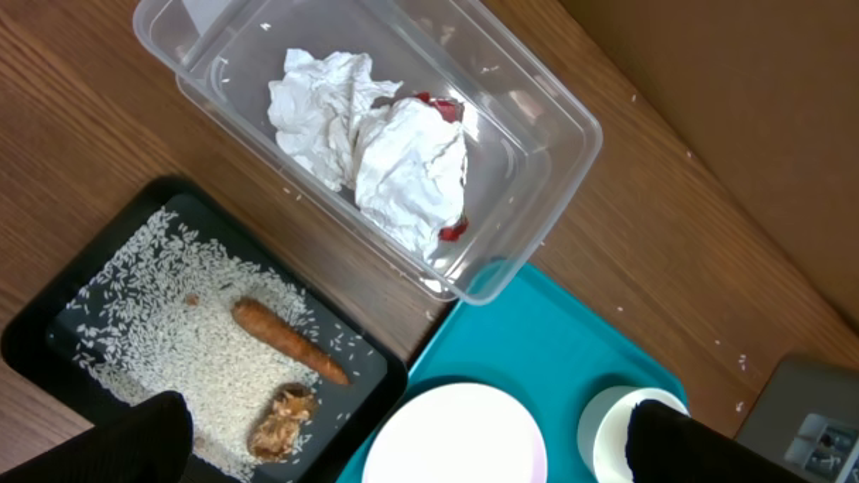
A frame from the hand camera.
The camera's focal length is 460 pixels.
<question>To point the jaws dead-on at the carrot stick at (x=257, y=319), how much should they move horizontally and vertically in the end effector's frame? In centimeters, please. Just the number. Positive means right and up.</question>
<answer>-13, -14</answer>
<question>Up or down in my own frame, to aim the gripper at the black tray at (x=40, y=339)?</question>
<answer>down</answer>
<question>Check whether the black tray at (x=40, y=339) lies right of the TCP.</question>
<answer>No.</answer>
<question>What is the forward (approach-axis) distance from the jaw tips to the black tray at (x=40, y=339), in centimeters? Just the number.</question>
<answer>23</answer>
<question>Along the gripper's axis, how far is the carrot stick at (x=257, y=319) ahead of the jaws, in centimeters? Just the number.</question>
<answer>25</answer>
